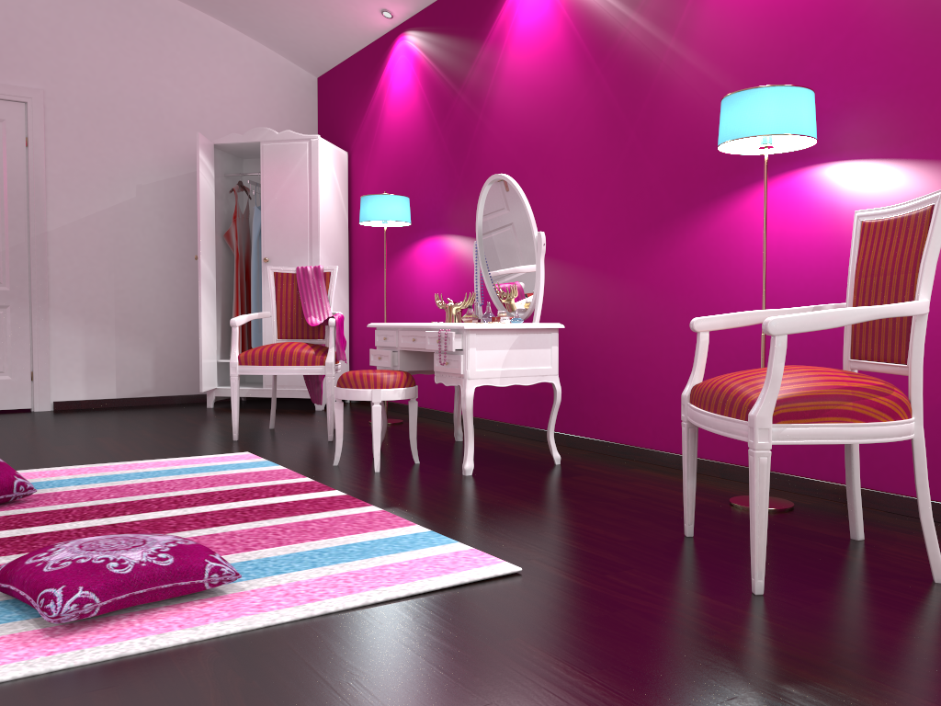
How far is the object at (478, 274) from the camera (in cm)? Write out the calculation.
Edges: (476, 241), (478, 309)
Physical size ≈ 32.4 cm
Size in pixels = √((478 − 476)² + (309 − 241)²) = 68 px
Focal length ≈ 810 px
Distance from the camera = focal length × physical size ÷ size in pixels = 810 × 32.4 ÷ 68 = 385.9 cm
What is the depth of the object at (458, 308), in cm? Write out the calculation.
Edges: (435, 301), (475, 301)
Physical size ≈ 19.3 cm
Size in pixels = 475 − 435 = 40 px
Distance from the camera = focal length × physical size ÷ size in pixels = 810 × 19.3 ÷ 40 = 390.8 cm
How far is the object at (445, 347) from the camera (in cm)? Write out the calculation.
Edges: (443, 329), (443, 366)
Physical size ≈ 14.5 cm
Size in pixels = 366 − 329 = 37 px
Distance from the camera = focal length × physical size ÷ size in pixels = 810 × 14.5 ÷ 37 = 317.4 cm
